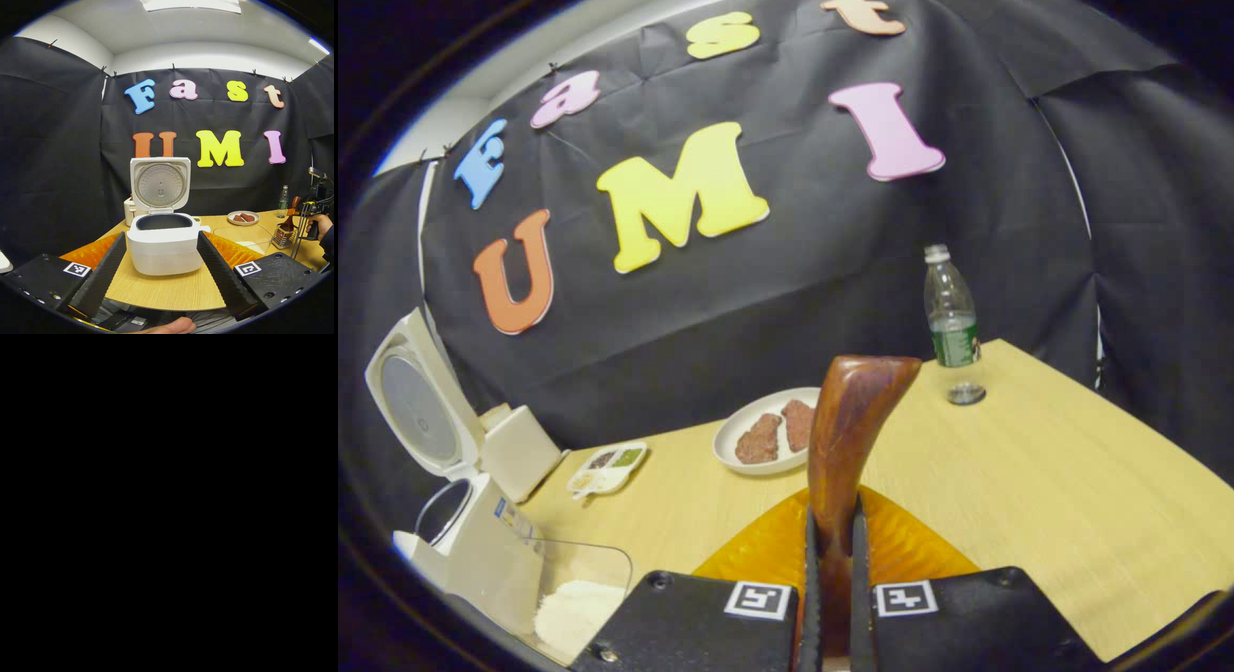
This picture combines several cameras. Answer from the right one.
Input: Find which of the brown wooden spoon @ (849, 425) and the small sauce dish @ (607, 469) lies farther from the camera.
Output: The small sauce dish.
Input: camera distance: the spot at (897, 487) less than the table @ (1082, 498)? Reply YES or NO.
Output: NO.
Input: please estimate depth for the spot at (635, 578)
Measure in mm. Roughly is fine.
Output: 243 mm.
